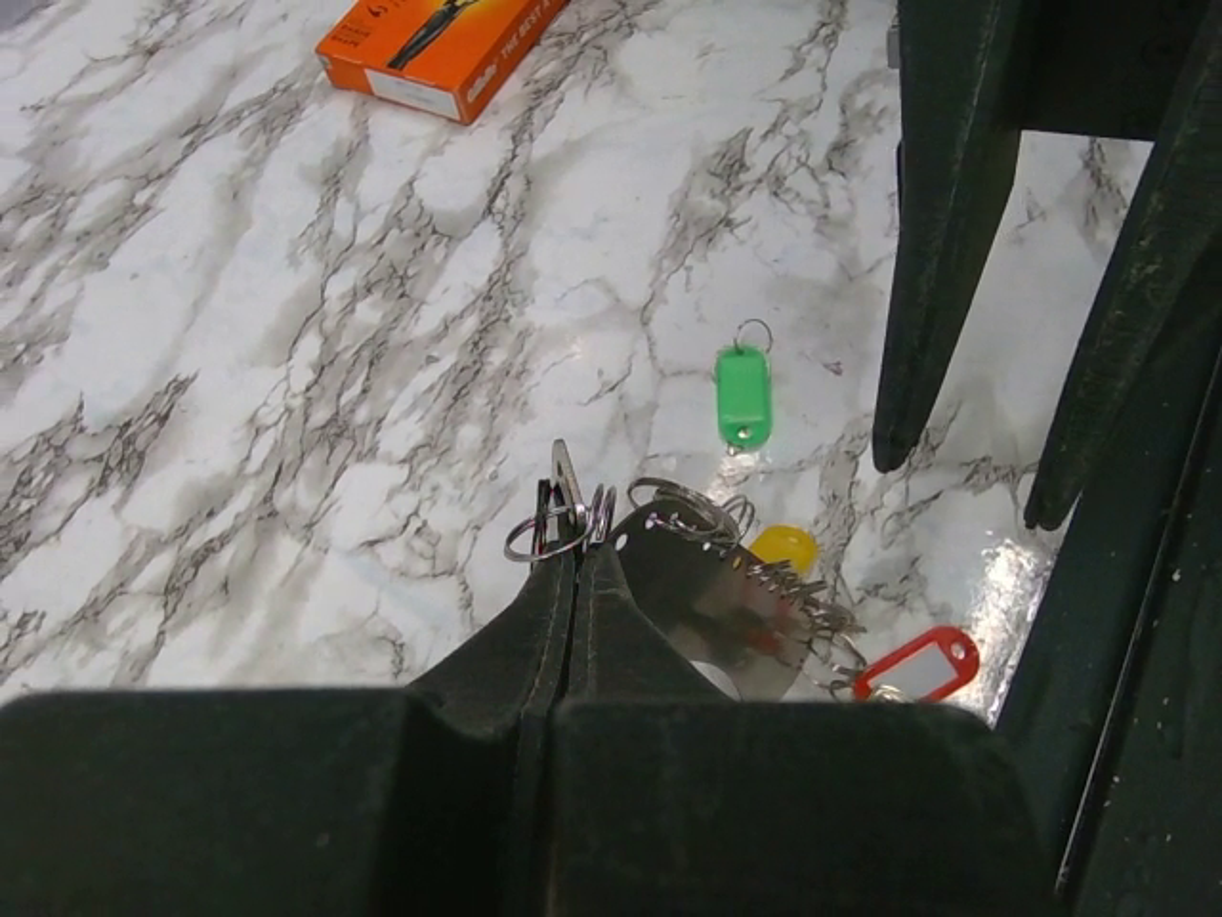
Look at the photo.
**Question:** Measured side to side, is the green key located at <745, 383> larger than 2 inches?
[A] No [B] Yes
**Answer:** A

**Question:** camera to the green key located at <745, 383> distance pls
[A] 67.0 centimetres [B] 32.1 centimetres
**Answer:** B

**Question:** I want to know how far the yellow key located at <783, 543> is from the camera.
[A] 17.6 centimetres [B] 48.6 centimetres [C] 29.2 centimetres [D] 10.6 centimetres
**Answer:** C

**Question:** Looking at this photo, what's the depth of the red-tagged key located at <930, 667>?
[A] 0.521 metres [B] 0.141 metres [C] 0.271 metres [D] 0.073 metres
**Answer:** C

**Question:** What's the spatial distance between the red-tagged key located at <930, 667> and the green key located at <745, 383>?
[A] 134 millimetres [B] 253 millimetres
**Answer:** A

